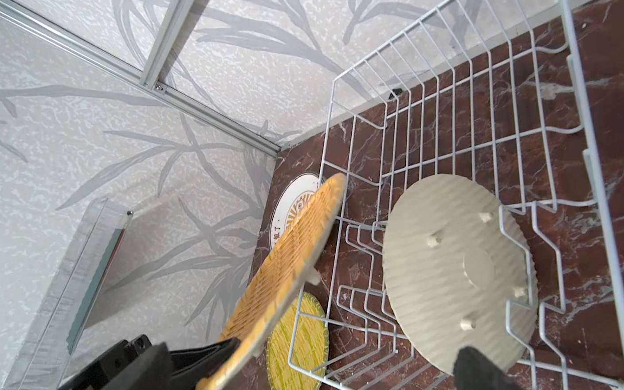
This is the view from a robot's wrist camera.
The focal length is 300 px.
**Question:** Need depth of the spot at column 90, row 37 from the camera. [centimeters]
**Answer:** 66.9 cm.

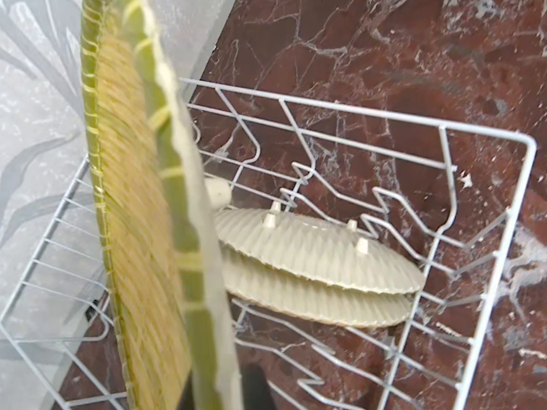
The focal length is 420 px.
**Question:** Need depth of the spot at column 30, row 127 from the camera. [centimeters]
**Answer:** 48.1 cm.

